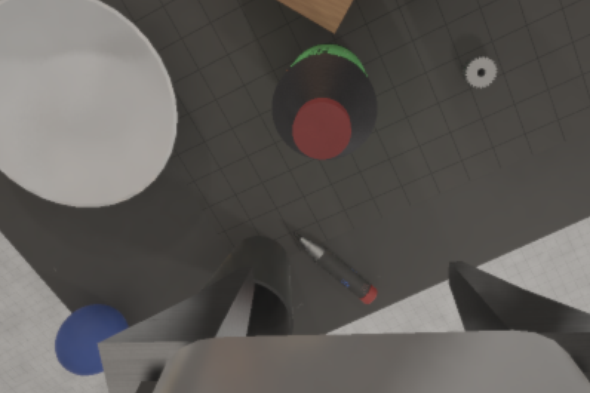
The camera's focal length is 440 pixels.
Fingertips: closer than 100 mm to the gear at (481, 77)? No
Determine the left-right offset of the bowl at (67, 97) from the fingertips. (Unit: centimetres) 24.3 cm to the left or so.
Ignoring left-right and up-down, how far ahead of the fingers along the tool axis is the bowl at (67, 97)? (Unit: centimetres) About 25.1 cm along the axis.
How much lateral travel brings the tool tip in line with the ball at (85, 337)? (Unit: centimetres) Estimate: 23.6 cm to the left.
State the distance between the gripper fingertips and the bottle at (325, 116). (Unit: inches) roughly 3.5 in
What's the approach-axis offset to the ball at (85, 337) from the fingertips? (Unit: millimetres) 203 mm ahead.
